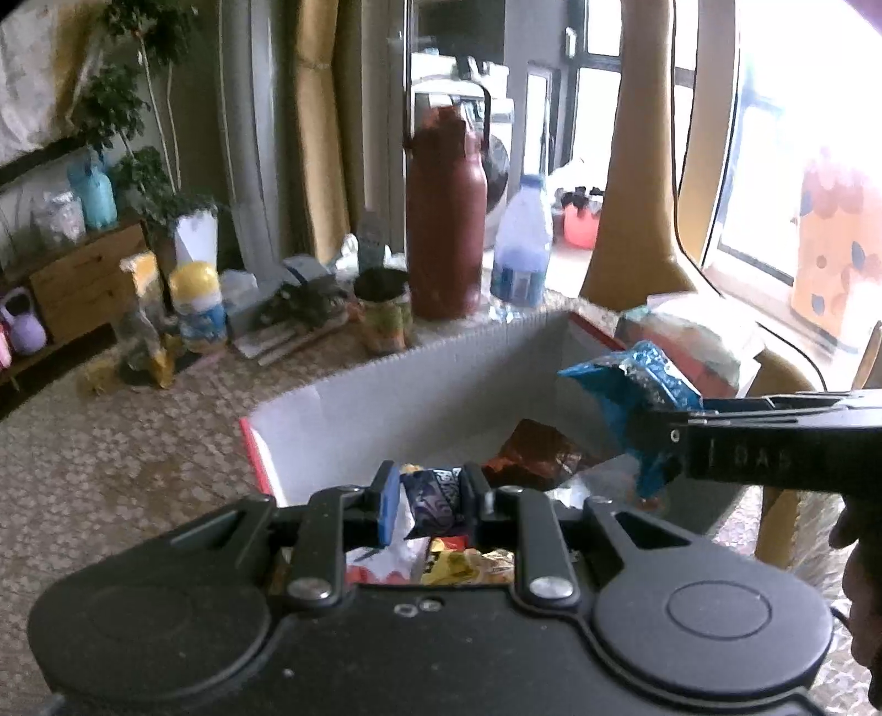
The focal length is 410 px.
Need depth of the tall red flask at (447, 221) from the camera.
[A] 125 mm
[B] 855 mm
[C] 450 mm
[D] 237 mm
[C] 450 mm
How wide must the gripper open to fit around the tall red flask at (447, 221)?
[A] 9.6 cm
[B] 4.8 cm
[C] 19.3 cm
[A] 9.6 cm
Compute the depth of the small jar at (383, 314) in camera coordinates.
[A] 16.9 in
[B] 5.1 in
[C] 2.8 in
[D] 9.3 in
[A] 16.9 in
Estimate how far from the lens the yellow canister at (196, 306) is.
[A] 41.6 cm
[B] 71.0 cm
[A] 41.6 cm
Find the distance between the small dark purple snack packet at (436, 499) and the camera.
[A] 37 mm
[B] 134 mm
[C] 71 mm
[B] 134 mm
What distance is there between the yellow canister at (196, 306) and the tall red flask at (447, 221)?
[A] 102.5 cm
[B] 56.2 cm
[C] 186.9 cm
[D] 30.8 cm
[D] 30.8 cm
